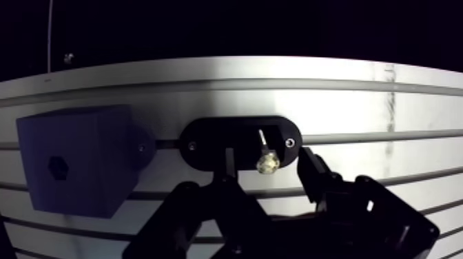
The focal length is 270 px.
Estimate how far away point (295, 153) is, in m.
0.220
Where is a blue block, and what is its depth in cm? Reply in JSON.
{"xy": [83, 162], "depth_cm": 16.0}
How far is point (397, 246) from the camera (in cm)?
8.8
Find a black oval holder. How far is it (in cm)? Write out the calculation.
Position in the image: (206, 141)
Endpoints: (178, 145), (302, 141)
Apparent size = sqrt((302 - 178)^2 + (145 - 141)^2) = 124 px
True size ≈ 10.6 cm
Depth = focal length * true size / apparent size = 270 * 10.6 / 124 = 23.1 cm
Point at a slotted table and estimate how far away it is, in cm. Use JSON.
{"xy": [357, 103], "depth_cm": 22.2}
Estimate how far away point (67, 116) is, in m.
0.155
